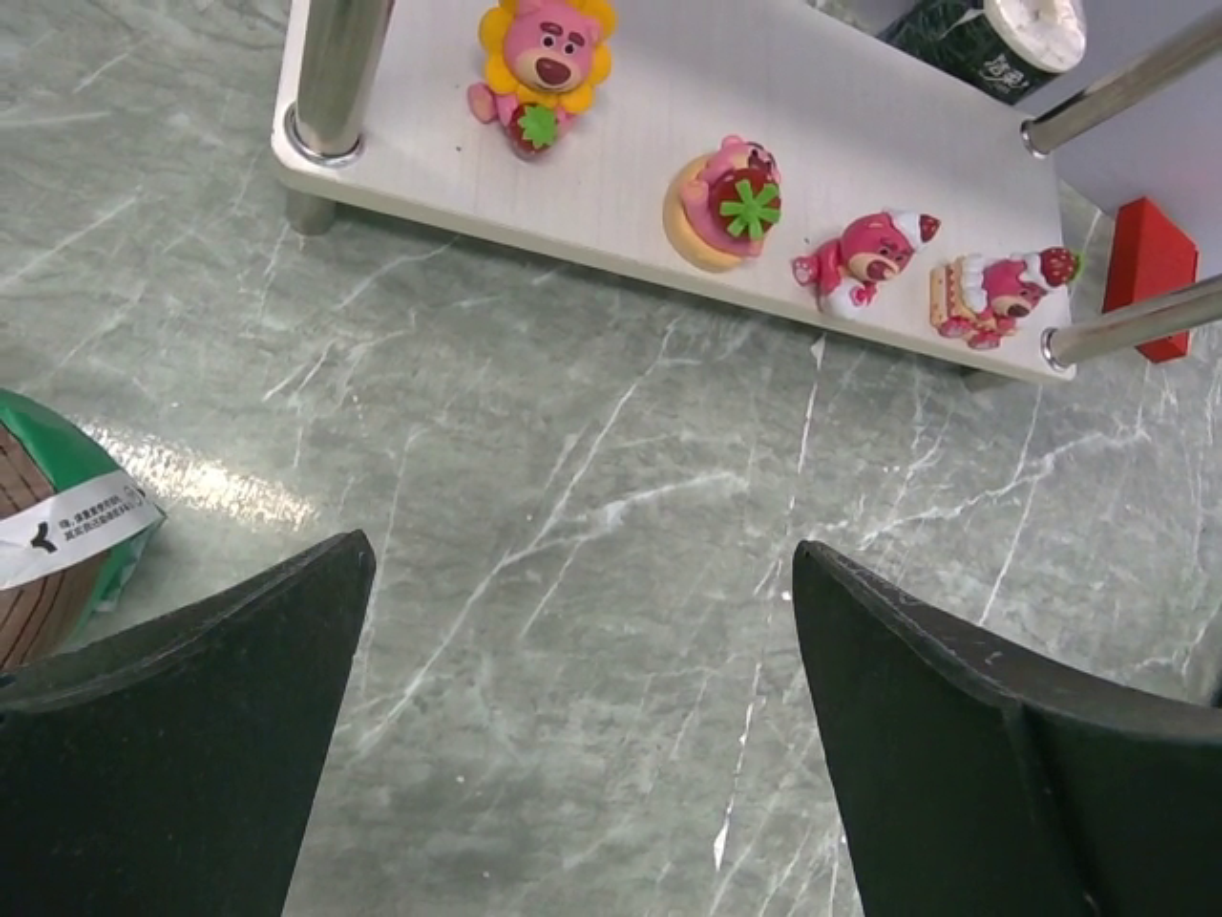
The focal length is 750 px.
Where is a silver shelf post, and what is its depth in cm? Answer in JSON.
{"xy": [1079, 115], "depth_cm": 49.5}
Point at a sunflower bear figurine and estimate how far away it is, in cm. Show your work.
Location: (548, 58)
Edge pixels: (486, 69), (600, 83)
Size in the image = sqrt((600 - 486)^2 + (83 - 69)^2) = 115 px
Physical size: about 4.9 cm
Depth = focal length * physical size / size in the image = 750 * 4.9 / 115 = 32.0 cm
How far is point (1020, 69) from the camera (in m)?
0.493
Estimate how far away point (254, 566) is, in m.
0.319
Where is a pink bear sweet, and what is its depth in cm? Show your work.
Location: (846, 268)
Edge pixels: (816, 295), (911, 212)
Size in the image = sqrt((911 - 816)^2 + (295 - 212)^2) = 126 px
Physical size: about 5.9 cm
Depth = focal length * physical size / size in the image = 750 * 5.9 / 126 = 35.1 cm
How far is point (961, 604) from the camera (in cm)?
50.3
